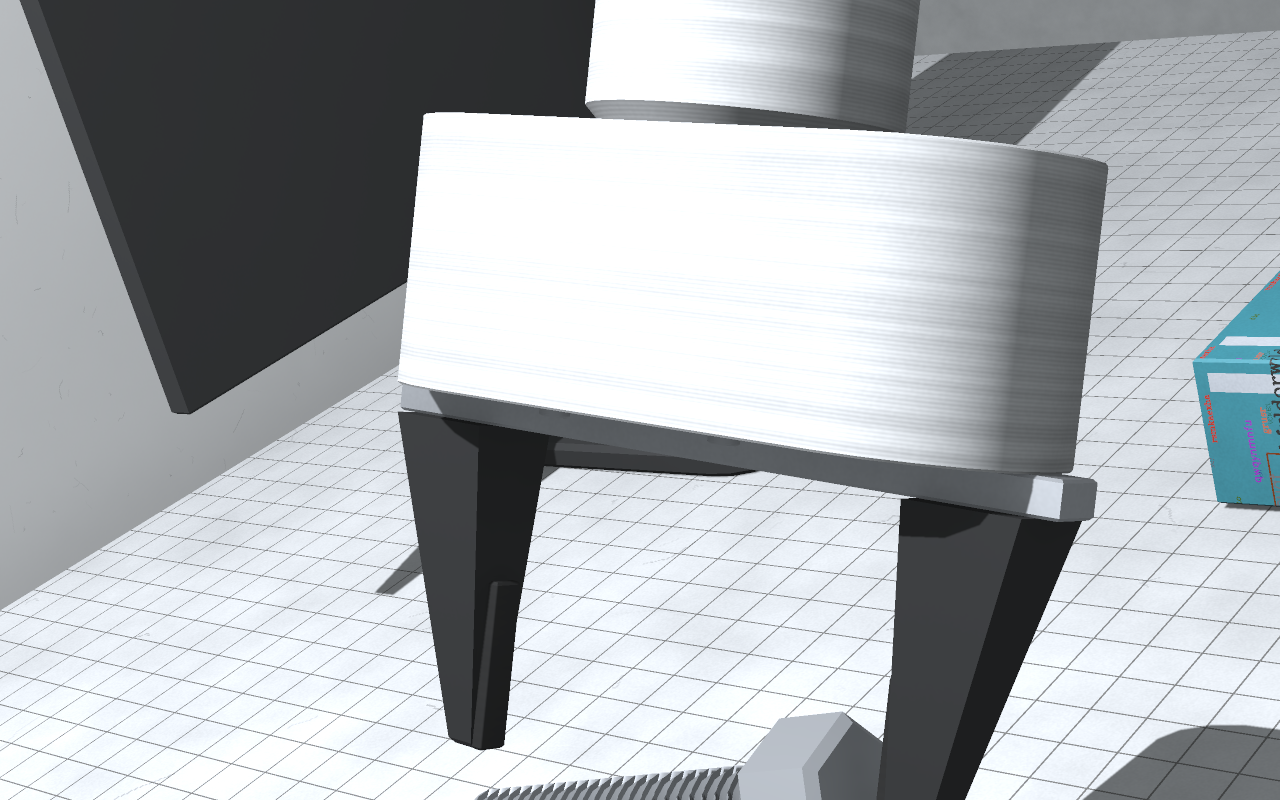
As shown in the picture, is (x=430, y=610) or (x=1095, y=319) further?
(x=1095, y=319)

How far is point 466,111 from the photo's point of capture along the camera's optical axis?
0.718 meters

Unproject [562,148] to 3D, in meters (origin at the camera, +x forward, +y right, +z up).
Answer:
(0.332, -0.012, 0.039)

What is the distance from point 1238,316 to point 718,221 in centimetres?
35.0

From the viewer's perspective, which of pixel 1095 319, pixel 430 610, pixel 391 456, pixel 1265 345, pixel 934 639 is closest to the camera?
pixel 934 639

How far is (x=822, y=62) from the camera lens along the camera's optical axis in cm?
31.7

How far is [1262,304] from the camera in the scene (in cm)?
62.6

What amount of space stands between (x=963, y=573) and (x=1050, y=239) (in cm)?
4.9

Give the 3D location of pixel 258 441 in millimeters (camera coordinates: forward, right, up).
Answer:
(882, -157, -17)

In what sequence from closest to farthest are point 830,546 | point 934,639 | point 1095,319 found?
point 934,639
point 830,546
point 1095,319

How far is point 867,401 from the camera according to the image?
0.974 feet

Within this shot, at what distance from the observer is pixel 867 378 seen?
0.297m

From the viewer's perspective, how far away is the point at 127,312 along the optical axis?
2.727 feet

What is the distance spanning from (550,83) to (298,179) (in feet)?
0.407

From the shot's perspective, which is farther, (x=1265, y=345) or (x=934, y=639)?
(x=1265, y=345)

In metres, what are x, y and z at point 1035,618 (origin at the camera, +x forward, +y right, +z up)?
(0.313, 0.058, -0.032)

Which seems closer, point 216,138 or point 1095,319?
point 216,138

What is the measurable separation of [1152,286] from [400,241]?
0.937 ft

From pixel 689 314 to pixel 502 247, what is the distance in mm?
40

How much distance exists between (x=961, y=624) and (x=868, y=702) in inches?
10.74

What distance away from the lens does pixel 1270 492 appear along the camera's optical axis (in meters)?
0.607

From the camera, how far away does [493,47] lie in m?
0.727

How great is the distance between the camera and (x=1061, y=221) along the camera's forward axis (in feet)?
0.986
